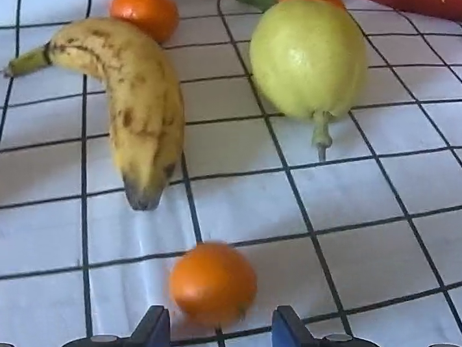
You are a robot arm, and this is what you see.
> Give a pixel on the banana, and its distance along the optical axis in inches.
(138, 96), 8.4 in
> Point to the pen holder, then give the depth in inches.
No pen holder in view, so I can't say.
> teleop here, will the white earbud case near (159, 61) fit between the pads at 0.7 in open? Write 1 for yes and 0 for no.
I don't see the white earbud case anywhere in the frame.
